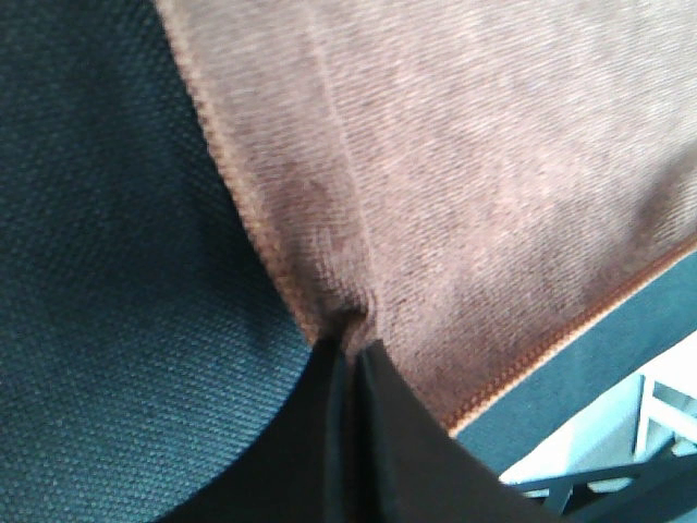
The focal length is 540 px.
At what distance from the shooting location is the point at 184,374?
4.89 inches

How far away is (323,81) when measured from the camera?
0.12 meters

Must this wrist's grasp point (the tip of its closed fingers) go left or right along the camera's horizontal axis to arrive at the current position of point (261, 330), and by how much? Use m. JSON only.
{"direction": "left", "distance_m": 0.021}

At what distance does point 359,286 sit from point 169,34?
0.07m

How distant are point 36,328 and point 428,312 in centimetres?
9.5

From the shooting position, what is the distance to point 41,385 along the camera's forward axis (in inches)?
4.23

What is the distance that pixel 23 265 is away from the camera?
0.326 feet

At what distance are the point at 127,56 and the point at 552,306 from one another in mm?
147

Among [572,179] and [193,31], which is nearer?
[193,31]

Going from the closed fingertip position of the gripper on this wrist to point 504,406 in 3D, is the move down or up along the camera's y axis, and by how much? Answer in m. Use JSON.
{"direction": "down", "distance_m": 0.034}

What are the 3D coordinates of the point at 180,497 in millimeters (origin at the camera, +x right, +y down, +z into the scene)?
(-41, 64, 133)

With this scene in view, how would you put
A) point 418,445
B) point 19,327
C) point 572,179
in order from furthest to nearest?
point 572,179 > point 19,327 > point 418,445

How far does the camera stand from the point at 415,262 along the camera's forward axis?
14.6cm

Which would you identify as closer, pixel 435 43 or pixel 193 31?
pixel 193 31

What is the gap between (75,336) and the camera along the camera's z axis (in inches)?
4.26

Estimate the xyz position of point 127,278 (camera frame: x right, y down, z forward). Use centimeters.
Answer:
(-4.5, 0.8, 11.1)

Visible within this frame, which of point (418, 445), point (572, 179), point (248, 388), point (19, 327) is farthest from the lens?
point (572, 179)

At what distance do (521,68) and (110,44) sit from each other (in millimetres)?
109

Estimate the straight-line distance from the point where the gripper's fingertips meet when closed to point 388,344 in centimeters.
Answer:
2.7

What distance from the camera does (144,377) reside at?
119mm

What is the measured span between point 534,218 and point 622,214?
0.05m

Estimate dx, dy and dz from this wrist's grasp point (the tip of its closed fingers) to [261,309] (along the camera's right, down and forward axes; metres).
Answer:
(-0.021, -0.014, 0.010)

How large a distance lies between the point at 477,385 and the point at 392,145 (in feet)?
0.26

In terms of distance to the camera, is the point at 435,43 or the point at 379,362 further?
the point at 435,43

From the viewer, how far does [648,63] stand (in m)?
0.18

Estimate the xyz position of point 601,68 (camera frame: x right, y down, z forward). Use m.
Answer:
(0.081, -0.054, 0.173)

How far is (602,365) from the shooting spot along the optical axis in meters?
0.25
